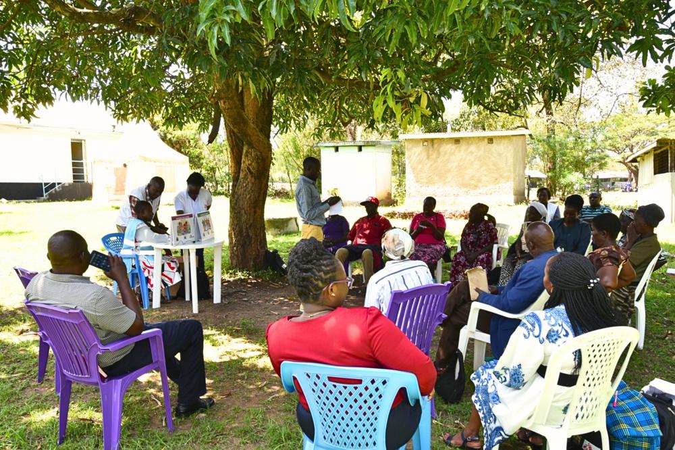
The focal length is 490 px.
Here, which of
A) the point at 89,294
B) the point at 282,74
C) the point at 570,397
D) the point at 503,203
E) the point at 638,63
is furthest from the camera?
the point at 638,63

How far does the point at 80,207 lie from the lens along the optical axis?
21875 millimetres

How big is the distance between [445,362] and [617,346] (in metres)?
1.52

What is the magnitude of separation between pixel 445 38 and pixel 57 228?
13.2 metres

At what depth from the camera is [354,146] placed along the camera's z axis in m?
21.0

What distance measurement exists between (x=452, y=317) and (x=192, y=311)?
3.58 meters

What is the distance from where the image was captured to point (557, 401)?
2465mm

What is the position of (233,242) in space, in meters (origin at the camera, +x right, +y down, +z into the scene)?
(-1.70, 0.29, 8.04)

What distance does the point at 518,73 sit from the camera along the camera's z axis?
19.0 ft

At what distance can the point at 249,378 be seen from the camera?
14.1 ft

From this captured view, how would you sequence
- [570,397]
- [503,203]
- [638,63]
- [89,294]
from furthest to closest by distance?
[638,63] > [503,203] > [89,294] > [570,397]

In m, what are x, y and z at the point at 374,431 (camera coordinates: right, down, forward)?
(0.17, 0.93, 2.21)

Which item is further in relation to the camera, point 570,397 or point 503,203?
point 503,203

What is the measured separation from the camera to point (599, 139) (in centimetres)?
2372

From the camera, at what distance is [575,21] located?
13.4 feet

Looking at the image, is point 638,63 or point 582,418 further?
point 638,63

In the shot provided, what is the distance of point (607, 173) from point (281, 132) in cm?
7435

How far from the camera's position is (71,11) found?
17.4 ft

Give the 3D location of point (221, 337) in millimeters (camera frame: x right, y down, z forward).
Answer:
(-1252, 1215, 5305)

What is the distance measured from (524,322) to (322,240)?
4577mm

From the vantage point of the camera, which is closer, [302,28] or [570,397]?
[570,397]

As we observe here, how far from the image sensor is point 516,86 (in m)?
6.52

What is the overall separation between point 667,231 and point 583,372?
12.7m
